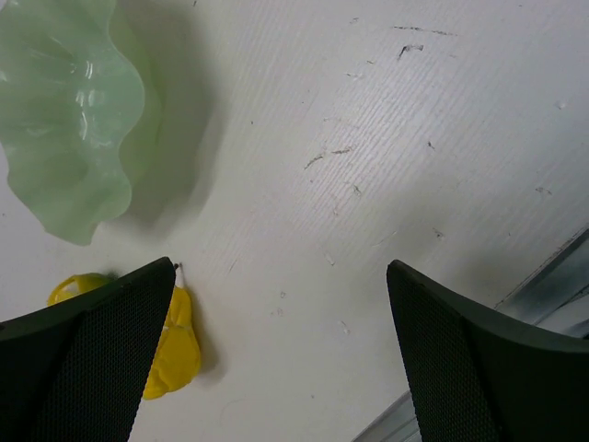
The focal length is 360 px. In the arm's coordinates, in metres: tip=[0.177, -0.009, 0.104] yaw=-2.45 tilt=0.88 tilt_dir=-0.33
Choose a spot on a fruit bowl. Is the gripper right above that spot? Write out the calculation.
Fruit bowl: at (80, 108)
Going straight down, the gripper lands at: (367, 229)
Gap right in the picture ≈ -0.306 m
Gap up in the picture ≈ 0.095 m
Picture right, in the arm's axes = (cos(yaw), sin(yaw)) = (cos(-2.45), sin(-2.45)) = (-0.770, -0.638)
Picture up, in the arm's axes = (-sin(yaw), cos(yaw)) = (0.638, -0.770)
Move = gap right × picture right + gap up × picture up = -0.306 × (-0.770, -0.638) + 0.095 × (0.638, -0.770) = (0.296, 0.122) m
Target = tip + move = (0.177, -0.009) + (0.296, 0.122) = (0.473, 0.113) m
Distance to move = √(0.296² + 0.122²) = 0.320 m
Lined up (within 0.02 m)? 0.320 ≥ 0.02, so no
